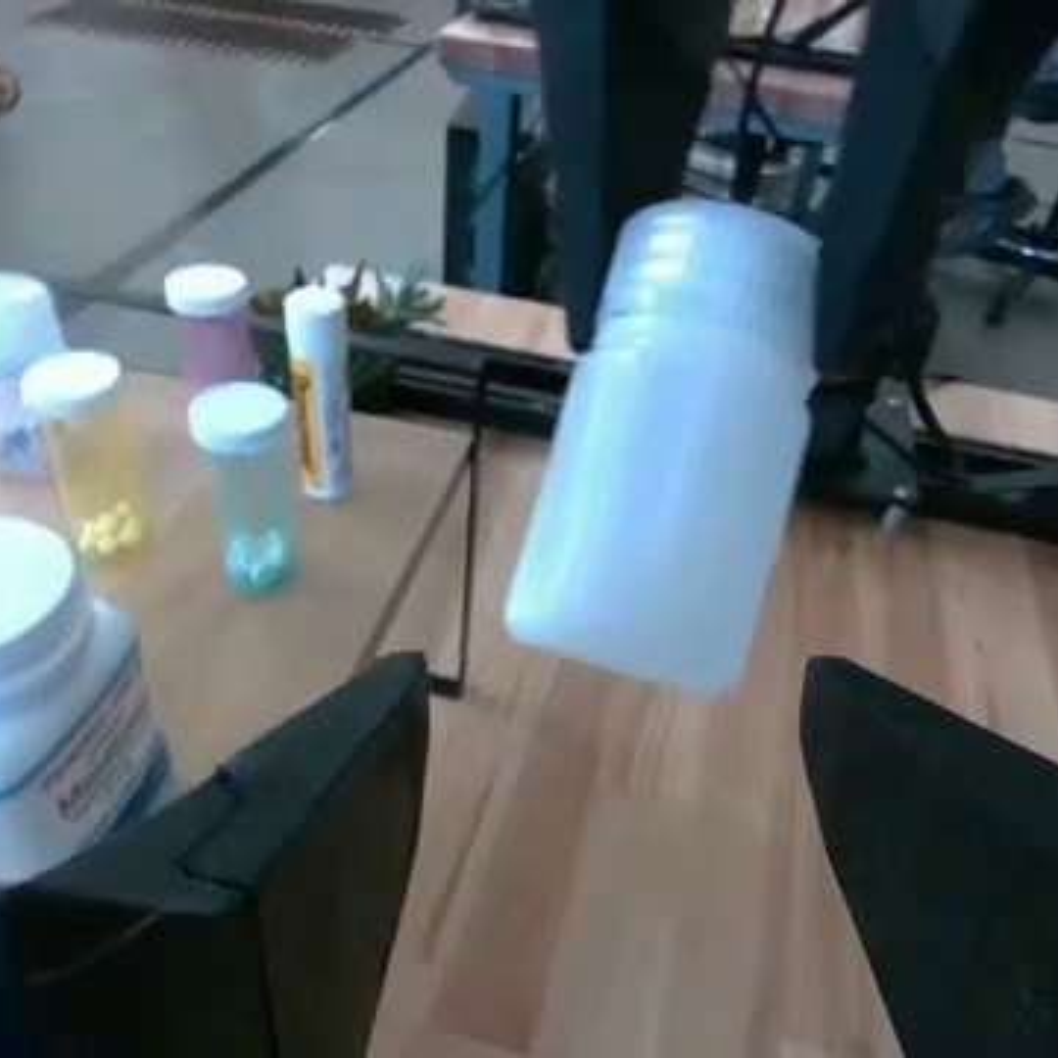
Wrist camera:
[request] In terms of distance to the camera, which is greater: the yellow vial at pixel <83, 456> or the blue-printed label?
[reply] the yellow vial
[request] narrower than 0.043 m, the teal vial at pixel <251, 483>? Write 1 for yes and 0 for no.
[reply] 1
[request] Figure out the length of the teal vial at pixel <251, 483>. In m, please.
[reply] 0.064 m
